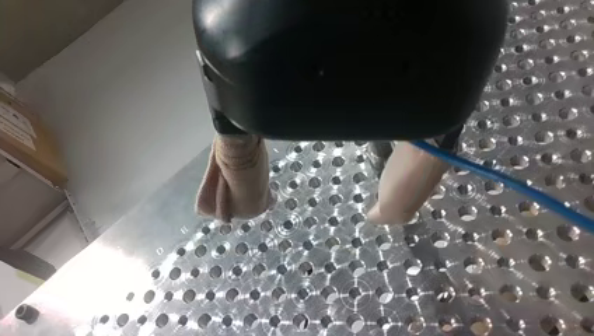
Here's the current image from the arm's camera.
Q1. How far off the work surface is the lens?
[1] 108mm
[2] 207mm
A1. 2

